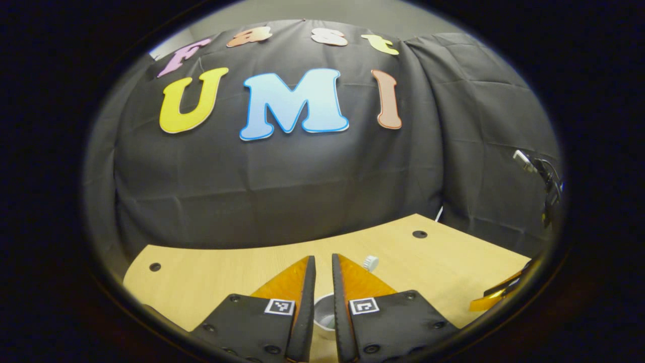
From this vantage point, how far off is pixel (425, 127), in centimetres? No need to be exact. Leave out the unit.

70

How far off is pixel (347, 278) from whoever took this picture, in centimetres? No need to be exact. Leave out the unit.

9

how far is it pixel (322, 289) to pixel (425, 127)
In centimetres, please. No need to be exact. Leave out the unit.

94

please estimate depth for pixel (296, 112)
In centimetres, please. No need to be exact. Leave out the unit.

52

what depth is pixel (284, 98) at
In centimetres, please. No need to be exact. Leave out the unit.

50

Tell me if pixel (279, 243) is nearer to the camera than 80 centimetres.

yes

